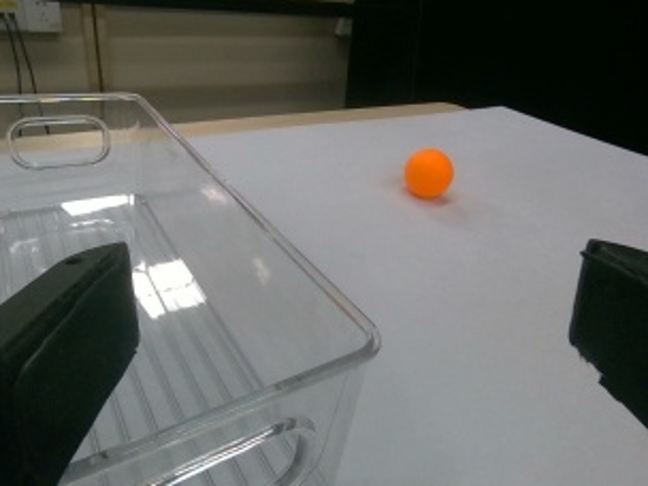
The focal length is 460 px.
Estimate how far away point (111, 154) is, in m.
0.31
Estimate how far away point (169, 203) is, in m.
0.28
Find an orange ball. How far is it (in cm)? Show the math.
Location: (427, 167)
Opposite edges: (429, 150), (429, 197)
Size in the image = 197 - 150 = 47 px
Real size: about 3.8 cm
Depth = focal length * real size / size in the image = 460 * 3.8 / 47 = 37.2 cm
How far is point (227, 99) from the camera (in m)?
1.67
